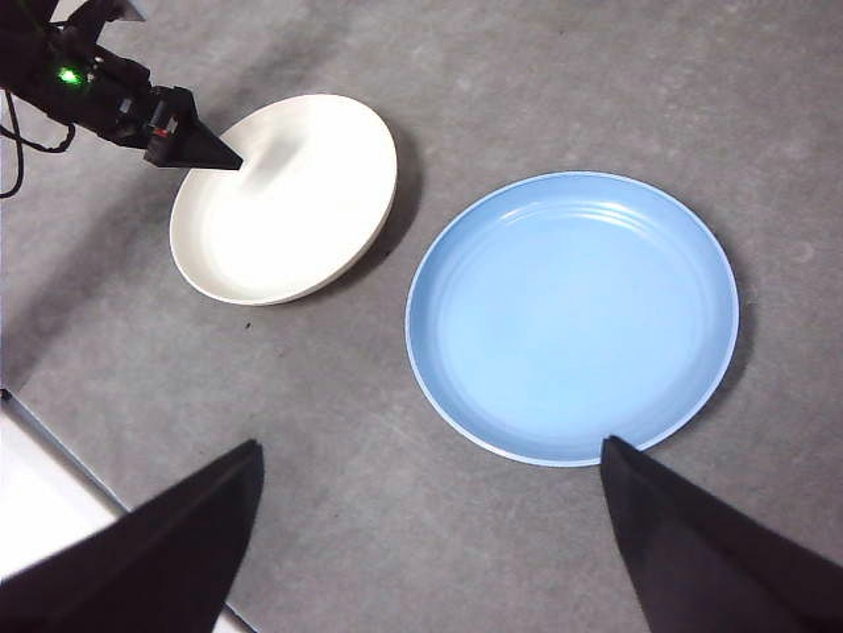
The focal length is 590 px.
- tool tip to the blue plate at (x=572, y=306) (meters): 0.280
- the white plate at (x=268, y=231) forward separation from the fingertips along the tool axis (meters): 0.378
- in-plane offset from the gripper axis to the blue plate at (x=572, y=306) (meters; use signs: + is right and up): 0.091, -0.063
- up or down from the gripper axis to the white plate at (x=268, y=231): down
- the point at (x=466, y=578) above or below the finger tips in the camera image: below
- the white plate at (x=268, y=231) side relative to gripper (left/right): left
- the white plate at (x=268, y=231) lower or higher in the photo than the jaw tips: higher
